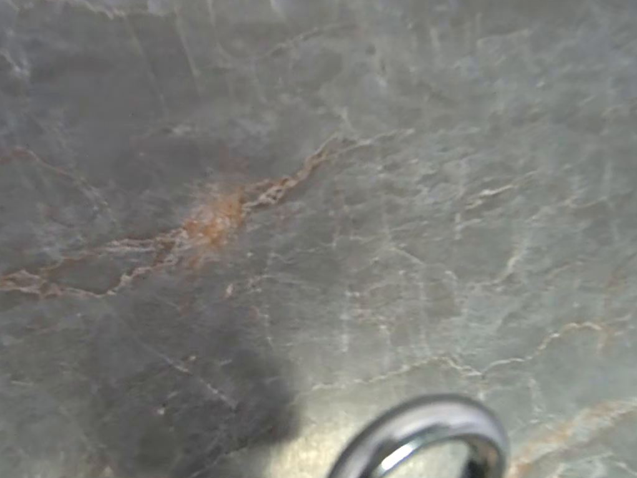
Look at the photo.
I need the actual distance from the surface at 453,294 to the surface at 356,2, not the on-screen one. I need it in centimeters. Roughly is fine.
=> It comes to 7 centimeters.
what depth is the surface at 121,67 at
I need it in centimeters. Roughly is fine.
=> About 9 centimeters from the camera.
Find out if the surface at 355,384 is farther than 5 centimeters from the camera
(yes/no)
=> Yes.
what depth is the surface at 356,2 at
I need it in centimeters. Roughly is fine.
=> Approximately 11 centimeters.
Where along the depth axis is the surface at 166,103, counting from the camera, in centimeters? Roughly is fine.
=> I'd say 10 centimeters.
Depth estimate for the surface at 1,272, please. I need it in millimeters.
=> The surface at 1,272 sits about 86 millimeters away.
